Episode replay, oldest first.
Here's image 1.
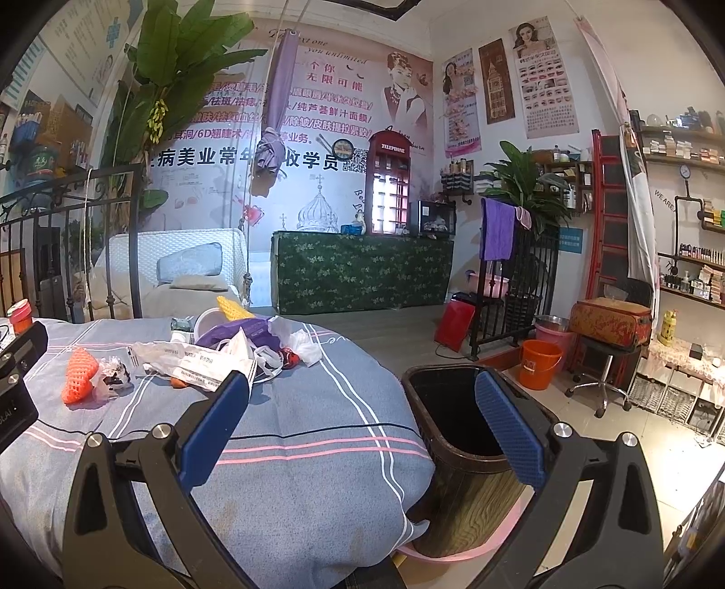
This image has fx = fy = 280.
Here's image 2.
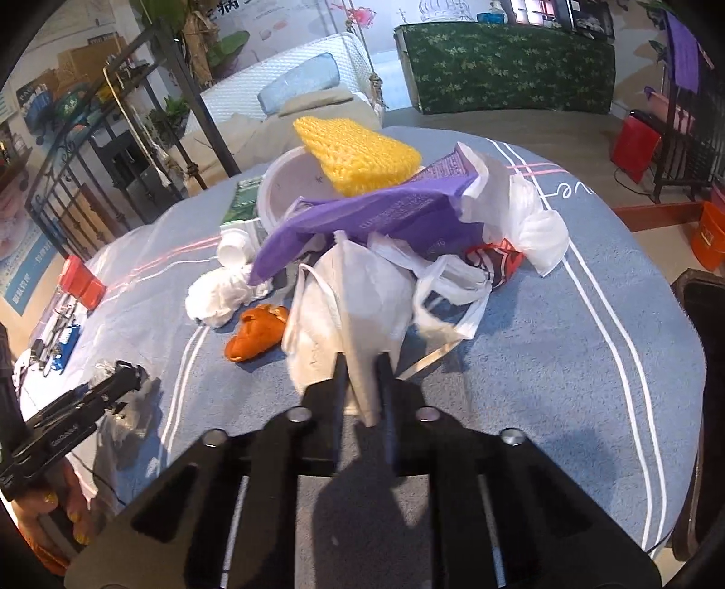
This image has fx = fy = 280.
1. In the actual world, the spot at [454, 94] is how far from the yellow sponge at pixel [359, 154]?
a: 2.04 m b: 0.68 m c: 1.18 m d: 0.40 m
a
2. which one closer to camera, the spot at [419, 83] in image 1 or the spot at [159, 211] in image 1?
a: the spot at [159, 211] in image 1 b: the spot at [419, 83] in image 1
a
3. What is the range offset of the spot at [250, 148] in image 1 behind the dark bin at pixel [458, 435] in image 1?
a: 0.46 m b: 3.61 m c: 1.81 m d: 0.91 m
c
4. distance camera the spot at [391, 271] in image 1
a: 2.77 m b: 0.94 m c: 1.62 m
a
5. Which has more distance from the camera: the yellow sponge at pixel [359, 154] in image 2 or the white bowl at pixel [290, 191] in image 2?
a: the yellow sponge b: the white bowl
b
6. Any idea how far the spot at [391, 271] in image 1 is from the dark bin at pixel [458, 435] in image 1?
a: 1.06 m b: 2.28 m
b
